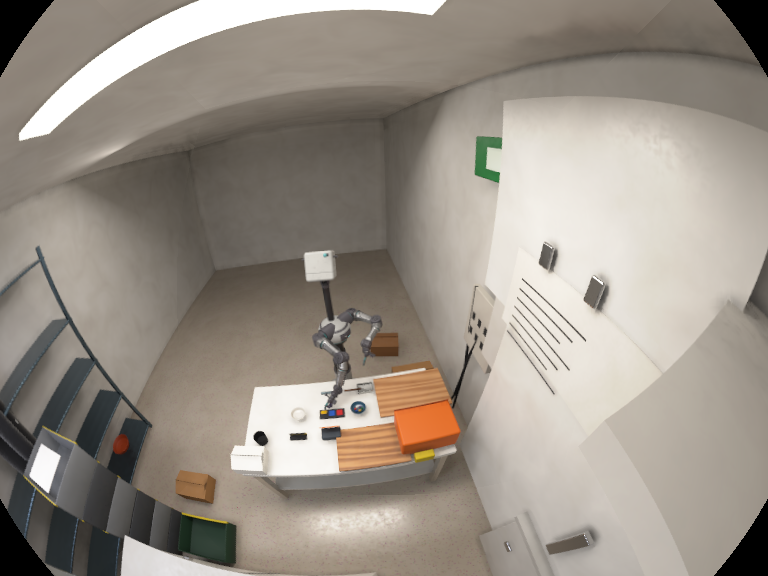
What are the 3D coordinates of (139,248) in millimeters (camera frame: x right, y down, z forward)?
(-3628, -586, 2694)

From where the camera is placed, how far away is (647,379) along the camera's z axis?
17.31 inches

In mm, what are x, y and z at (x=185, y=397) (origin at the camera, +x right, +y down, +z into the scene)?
(-2463, 1358, 2427)

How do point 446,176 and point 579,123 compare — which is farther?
point 446,176

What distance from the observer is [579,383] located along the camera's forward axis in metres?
0.727

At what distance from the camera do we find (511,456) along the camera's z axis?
1161 millimetres

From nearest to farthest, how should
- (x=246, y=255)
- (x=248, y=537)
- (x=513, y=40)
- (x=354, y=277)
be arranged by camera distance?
(x=513, y=40) → (x=248, y=537) → (x=354, y=277) → (x=246, y=255)

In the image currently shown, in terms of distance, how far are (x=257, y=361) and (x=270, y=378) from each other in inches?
15.00

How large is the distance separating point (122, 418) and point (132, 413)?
0.690 feet

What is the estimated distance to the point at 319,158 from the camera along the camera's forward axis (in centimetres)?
463.0

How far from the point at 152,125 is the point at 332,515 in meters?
3.392

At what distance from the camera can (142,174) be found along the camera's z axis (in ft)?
8.526

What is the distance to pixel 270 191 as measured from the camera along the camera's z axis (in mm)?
4767

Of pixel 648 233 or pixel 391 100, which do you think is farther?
pixel 391 100

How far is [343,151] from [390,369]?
4076 mm

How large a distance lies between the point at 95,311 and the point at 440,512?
415.3 centimetres

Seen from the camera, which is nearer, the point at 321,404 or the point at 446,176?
the point at 321,404

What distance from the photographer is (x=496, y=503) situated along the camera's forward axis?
1.262 metres

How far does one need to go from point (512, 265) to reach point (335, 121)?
4670mm

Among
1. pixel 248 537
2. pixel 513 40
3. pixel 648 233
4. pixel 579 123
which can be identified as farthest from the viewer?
pixel 248 537

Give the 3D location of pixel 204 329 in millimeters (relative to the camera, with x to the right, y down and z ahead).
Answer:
(-2906, 672, 3556)

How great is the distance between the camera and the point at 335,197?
201.05 inches

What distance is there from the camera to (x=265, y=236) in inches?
205.96
